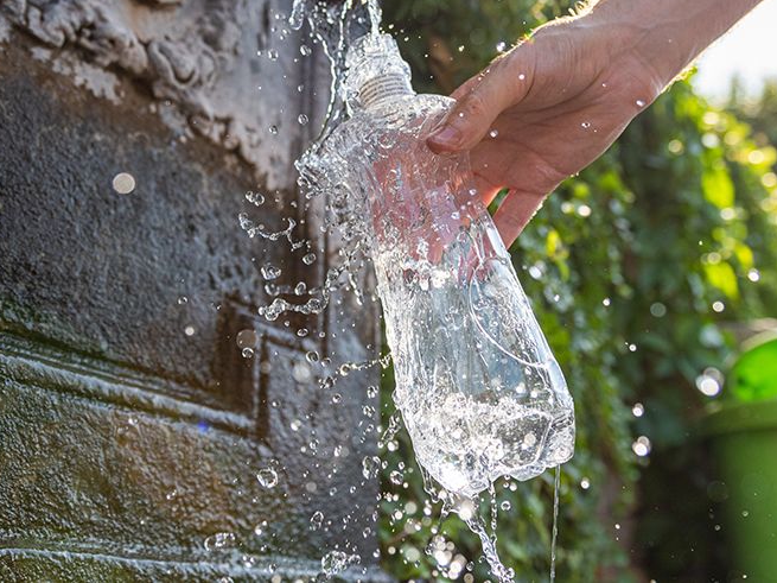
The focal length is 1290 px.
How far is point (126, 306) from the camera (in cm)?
63.6
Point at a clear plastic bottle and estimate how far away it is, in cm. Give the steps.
Pixel: (444, 286)
Edge pixels: (354, 46), (520, 479)
Apparent size = √((520 - 354)² + (479 - 46)²) = 464 px
Real size ≈ 21.9 cm
Distance = focal length × real size / apparent size = 1290 × 21.9 / 464 = 60.9 cm
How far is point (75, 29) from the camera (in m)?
0.636
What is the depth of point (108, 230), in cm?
63.8
